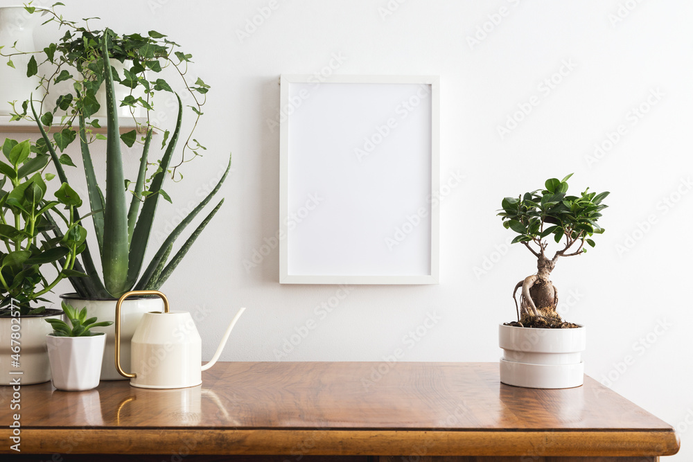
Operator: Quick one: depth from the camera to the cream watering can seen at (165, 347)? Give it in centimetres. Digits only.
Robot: 127
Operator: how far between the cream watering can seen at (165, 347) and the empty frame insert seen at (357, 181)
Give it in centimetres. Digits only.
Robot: 59
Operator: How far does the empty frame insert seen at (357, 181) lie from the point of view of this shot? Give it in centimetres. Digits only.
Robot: 166
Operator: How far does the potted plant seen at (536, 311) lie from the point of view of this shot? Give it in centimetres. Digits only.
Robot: 133
